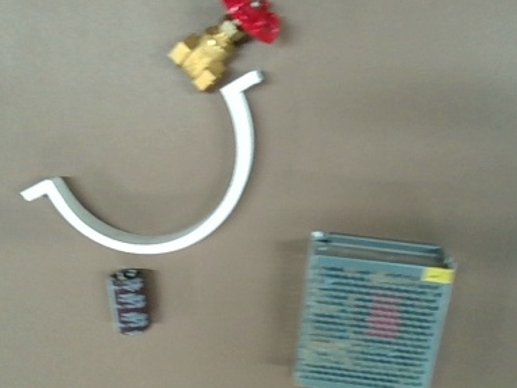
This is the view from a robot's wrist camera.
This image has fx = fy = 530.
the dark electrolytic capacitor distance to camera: 16.2 inches
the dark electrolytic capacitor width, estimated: 1.1 inches
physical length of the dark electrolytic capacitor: 2.0 inches
